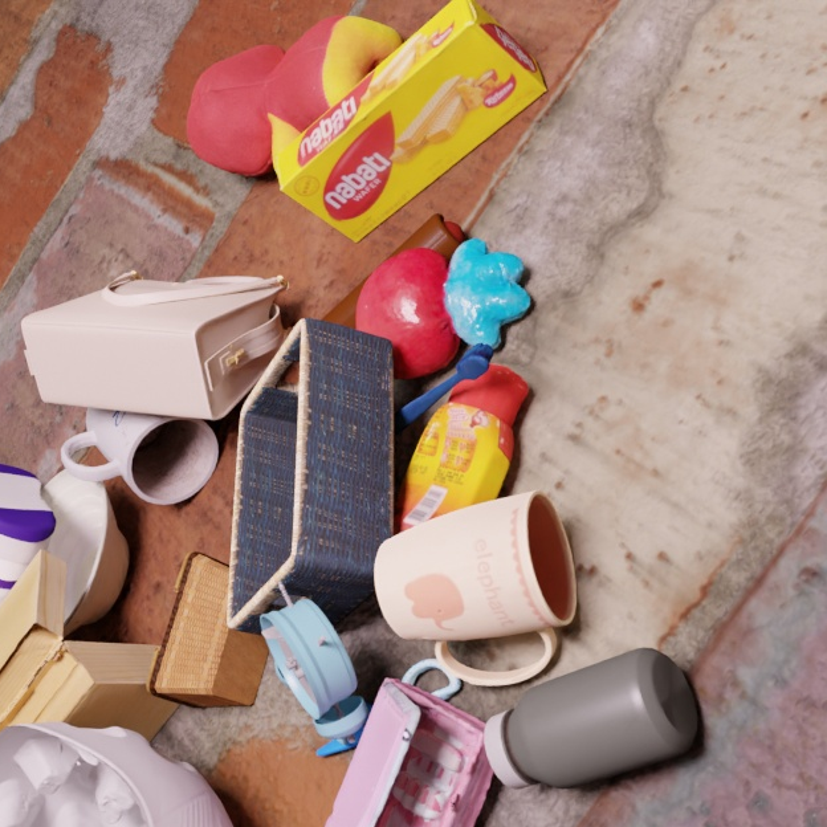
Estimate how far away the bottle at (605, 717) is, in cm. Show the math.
Opposite edges: (487, 759), (694, 690)
Actual size: about 11.9 cm
Size in pixels = sqrt((694 - 487)^2 + (759 - 690)^2) = 218 px
Focal length: about 1220 px
Depth = focal length * actual size / size in pixels = 1220 * 11.9 / 218 = 66.6 cm
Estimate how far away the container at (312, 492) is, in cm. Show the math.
Opposite edges: (350, 327), (330, 618)
Actual size: about 20.4 cm
Size in pixels = sqrt((350 - 330)^2 + (618 - 327)^2) = 292 px
Depth = focal length * actual size / size in pixels = 1220 * 20.4 / 292 = 85.2 cm
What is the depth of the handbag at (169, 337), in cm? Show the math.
Opposite edges: (20, 326), (284, 337)
Actual size: about 22.1 cm
Size in pixels = sqrt((284 - 20)^2 + (337 - 326)^2) = 264 px
Depth = focal length * actual size / size in pixels = 1220 * 22.1 / 264 = 102.1 cm
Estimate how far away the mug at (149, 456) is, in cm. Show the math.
Opposite edges: (59, 451), (216, 467)
Actual size: about 13.5 cm
Size in pixels = sqrt((216 - 59)^2 + (467 - 451)^2) = 158 px
Depth = focal length * actual size / size in pixels = 1220 * 13.5 / 158 = 104.2 cm
